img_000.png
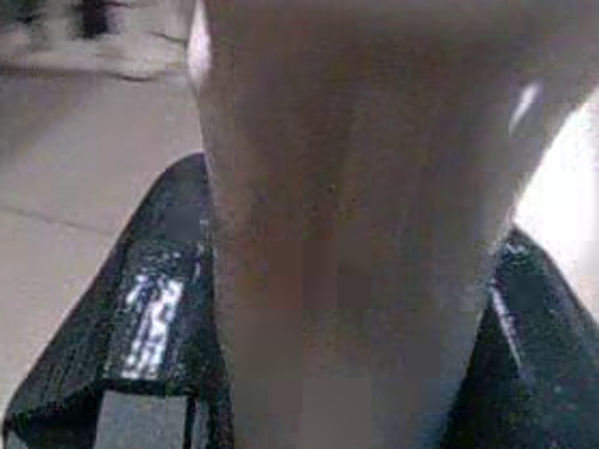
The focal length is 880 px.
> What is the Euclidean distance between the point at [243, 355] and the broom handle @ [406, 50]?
A string stretched from the point at [243, 355] to the broom handle @ [406, 50] would measure 1in.
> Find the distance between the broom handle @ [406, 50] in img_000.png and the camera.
The broom handle @ [406, 50] in img_000.png has a depth from the camera of 2in.
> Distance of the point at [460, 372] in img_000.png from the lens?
The point at [460, 372] in img_000.png lies at roughly 3in from the camera.
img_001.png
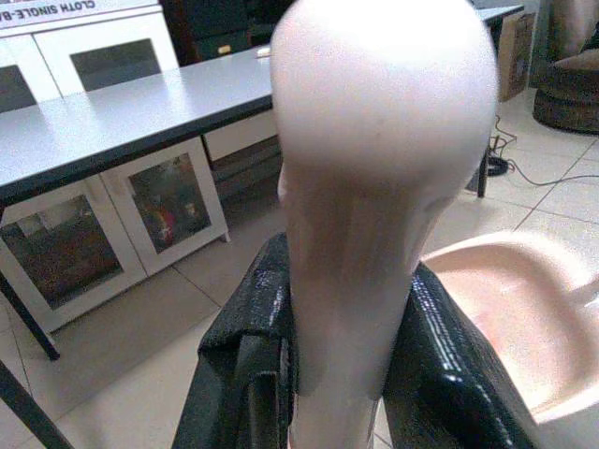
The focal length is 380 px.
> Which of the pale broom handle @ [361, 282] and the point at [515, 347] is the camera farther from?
Of the pale broom handle @ [361, 282] and the point at [515, 347], the more distant from the viewpoint is the point at [515, 347].
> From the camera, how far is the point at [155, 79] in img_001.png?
The point at [155, 79] in img_001.png lies at roughly 37in from the camera.
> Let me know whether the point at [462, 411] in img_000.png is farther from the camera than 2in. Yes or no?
yes
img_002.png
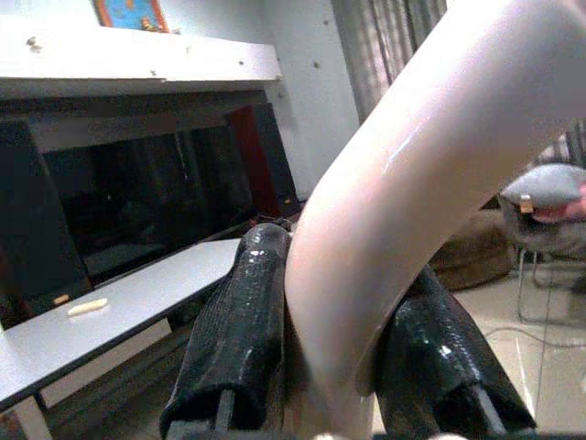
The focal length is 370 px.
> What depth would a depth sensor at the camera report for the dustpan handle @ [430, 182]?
As far as I can tell, the dustpan handle @ [430, 182] is 2in from the camera.
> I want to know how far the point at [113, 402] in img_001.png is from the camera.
The image puts the point at [113, 402] in img_001.png at a depth of 35in.
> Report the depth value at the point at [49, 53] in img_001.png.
The distance between the camera and the point at [49, 53] in img_001.png comes out to 35in.
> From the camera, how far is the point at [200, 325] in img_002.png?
The camera sees the point at [200, 325] in img_002.png at a depth of 2in.
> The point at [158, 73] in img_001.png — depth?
The image puts the point at [158, 73] in img_001.png at a depth of 42in.
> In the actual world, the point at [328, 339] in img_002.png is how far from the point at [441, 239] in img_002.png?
Straight-line distance, the point at [328, 339] in img_002.png to the point at [441, 239] in img_002.png: 1in.
